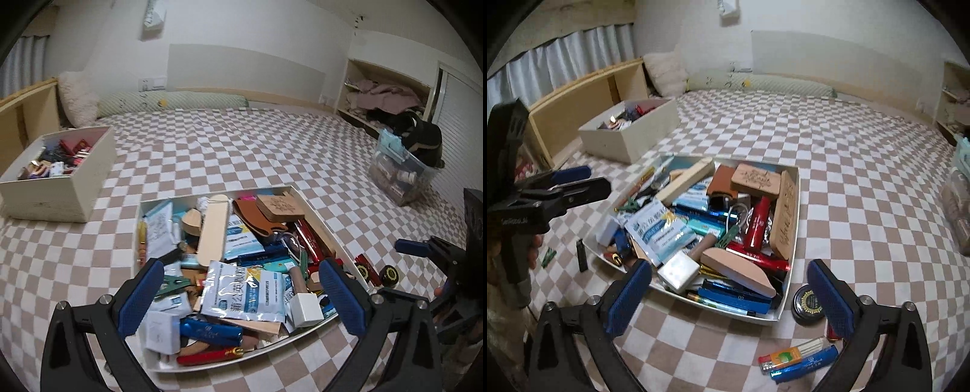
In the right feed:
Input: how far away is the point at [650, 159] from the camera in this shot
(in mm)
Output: 490 millimetres.
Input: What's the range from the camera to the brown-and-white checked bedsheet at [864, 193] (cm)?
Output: 31.9 centimetres.
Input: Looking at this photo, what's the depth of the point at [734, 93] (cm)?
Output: 88.3 centimetres.
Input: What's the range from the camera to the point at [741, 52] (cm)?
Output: 85.6 centimetres.
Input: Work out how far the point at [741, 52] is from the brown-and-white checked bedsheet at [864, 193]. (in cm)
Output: 108.9 centimetres.
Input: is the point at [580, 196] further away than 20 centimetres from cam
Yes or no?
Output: No.
